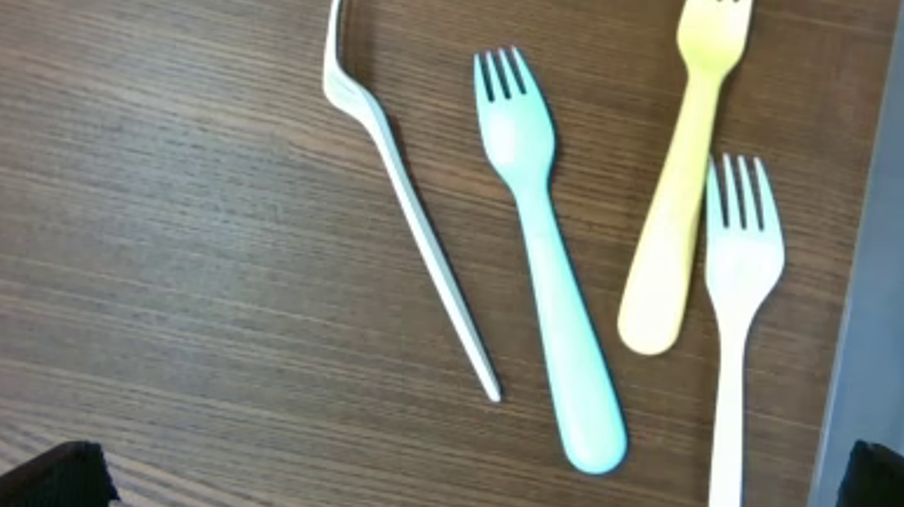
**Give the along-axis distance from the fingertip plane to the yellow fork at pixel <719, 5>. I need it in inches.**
8.7

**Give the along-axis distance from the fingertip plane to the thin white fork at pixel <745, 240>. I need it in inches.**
6.4

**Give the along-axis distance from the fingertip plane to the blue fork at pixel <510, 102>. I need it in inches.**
7.7

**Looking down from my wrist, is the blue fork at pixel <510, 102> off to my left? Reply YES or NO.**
NO

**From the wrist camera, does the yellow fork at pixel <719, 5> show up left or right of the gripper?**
right

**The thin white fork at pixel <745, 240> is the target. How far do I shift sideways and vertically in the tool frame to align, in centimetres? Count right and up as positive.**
(9.3, -5.4)

